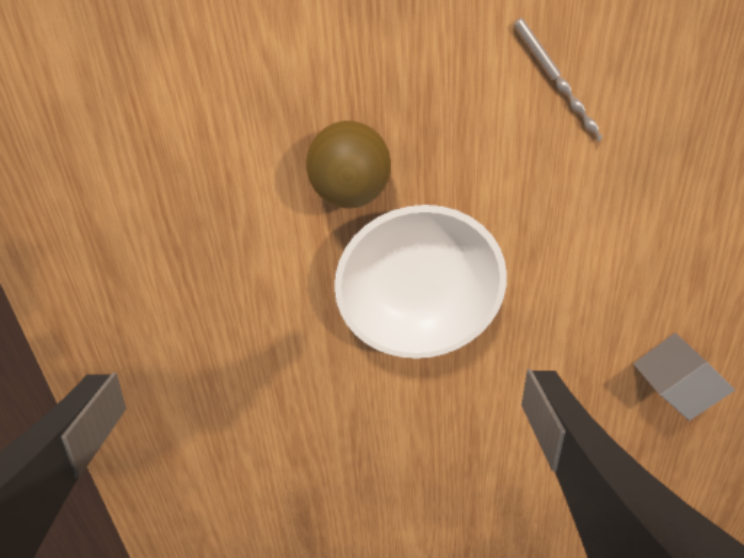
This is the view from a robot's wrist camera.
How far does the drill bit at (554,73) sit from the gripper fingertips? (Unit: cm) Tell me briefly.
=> Roughly 15.4cm.
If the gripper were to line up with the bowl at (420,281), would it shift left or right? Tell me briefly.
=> Hmm, right.
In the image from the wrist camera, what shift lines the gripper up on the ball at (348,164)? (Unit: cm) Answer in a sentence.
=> Shift it 0.5cm right and 4.3cm up.
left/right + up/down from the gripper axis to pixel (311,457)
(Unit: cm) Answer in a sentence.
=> Adjust 2.2cm left and 13.9cm down.
